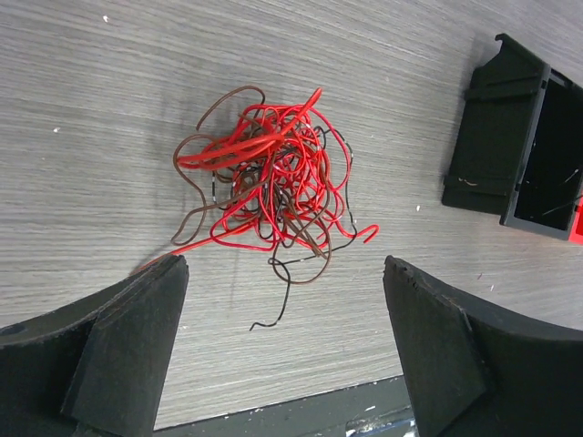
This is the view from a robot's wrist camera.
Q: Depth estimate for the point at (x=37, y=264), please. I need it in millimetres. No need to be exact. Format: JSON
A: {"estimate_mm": 217}
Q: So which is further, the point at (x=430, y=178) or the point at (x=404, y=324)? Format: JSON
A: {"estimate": "point at (x=430, y=178)"}
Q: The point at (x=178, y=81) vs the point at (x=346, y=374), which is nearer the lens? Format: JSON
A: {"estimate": "point at (x=178, y=81)"}
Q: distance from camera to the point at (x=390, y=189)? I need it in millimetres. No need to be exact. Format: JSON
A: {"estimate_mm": 342}
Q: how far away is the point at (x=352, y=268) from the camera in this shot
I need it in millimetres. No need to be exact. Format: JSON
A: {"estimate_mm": 338}
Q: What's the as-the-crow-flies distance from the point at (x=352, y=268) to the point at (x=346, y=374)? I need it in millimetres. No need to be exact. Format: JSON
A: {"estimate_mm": 113}
